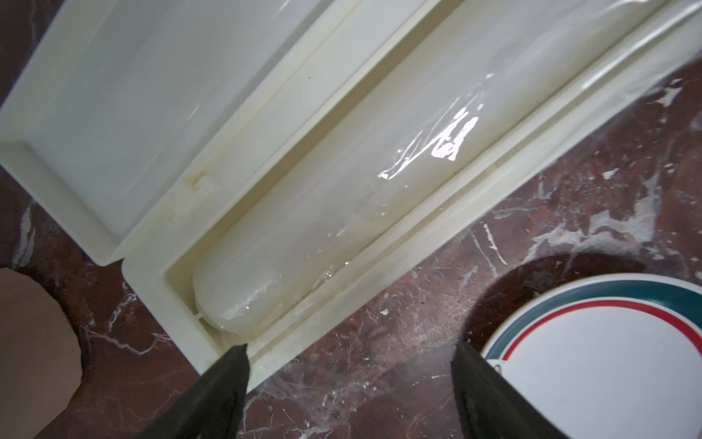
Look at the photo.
Of the right or left border of the picture, which does the plate near (598, 349) sit nearer to? Right.
Should a rope on the plate near (598, 349) be pulled rightwards to centre it in the frame? No.
